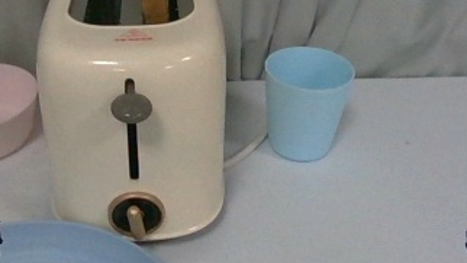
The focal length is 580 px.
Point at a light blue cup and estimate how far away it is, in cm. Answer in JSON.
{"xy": [295, 127], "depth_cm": 50.0}
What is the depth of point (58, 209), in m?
0.435
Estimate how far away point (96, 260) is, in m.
0.412
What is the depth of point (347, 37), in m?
0.607
